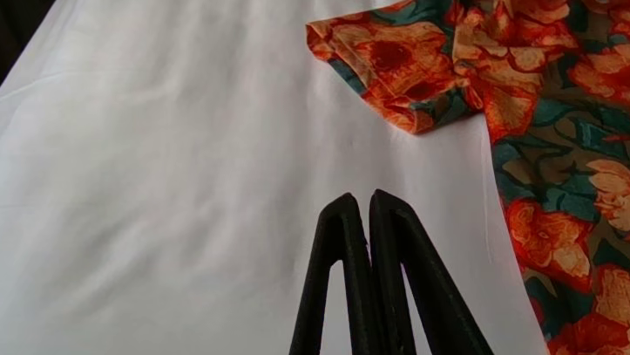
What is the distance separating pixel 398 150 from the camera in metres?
0.426

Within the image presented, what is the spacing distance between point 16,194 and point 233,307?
15.8cm

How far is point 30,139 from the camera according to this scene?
1.269 feet

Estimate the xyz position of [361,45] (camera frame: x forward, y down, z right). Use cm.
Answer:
(51.6, -11.6, 4.0)

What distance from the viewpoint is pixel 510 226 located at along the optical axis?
0.354 m

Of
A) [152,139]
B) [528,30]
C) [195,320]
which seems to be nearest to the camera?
[195,320]

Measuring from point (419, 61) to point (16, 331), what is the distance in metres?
0.376

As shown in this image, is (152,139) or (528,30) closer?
(152,139)

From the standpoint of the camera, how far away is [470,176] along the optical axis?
0.406 meters

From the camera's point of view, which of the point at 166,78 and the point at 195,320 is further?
the point at 166,78

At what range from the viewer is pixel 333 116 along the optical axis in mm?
453

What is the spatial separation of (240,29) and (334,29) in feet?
0.293

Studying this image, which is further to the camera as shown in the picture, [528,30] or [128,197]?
[528,30]

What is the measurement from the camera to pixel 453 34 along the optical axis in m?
0.532

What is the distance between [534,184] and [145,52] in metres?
0.334

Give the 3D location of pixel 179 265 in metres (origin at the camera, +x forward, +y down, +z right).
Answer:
(0.324, 0.052, -0.079)

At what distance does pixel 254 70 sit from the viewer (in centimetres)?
49.4

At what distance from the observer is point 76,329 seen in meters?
0.285

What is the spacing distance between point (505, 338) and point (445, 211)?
9.8 centimetres

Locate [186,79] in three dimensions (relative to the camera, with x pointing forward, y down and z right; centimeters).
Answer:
(47.0, -7.9, -10.6)

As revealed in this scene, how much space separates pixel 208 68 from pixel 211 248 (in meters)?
0.204

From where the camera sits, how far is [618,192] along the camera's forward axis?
37.1cm

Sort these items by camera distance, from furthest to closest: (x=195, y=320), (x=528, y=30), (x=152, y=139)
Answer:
(x=528, y=30), (x=152, y=139), (x=195, y=320)
